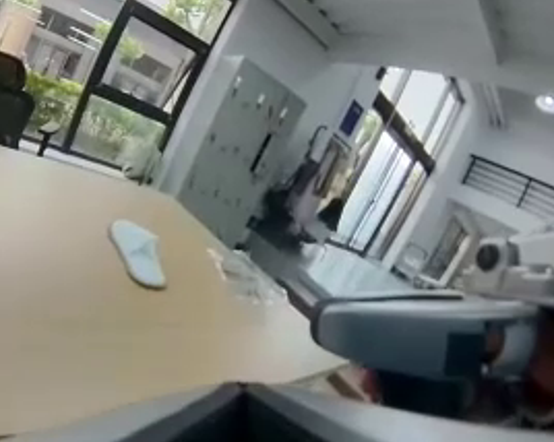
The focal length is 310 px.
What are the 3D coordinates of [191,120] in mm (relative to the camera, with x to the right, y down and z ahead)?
(-780, -945, 2750)

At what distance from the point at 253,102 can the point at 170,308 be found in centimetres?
248.3

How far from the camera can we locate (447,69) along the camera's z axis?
8.015 feet

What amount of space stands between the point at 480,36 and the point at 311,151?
2.088 meters

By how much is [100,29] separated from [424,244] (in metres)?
6.790

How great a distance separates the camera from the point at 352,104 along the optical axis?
4048 mm

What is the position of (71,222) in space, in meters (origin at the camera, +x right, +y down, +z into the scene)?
(-0.445, 0.000, 0.587)

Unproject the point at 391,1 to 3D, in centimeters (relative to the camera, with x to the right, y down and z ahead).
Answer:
(103.5, -188.3, 235.0)

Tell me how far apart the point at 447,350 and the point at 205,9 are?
3450 millimetres

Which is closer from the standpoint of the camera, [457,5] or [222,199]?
[457,5]

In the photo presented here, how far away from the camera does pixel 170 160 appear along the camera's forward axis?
110.85 inches

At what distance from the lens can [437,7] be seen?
2.135 meters

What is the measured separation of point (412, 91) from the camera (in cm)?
507.8

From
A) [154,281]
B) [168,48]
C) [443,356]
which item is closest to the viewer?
[443,356]

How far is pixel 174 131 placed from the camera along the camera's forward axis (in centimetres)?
293.4

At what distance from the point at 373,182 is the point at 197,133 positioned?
144.46 inches

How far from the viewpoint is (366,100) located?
4.187 m

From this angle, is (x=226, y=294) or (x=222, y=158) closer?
(x=226, y=294)

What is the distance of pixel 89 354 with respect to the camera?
310mm

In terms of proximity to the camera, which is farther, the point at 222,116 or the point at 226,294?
the point at 222,116

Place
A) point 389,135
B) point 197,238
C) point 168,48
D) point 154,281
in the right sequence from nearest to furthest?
point 154,281 < point 197,238 < point 168,48 < point 389,135

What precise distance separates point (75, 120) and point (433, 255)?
6934 mm

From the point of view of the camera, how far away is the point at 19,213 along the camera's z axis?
493 millimetres
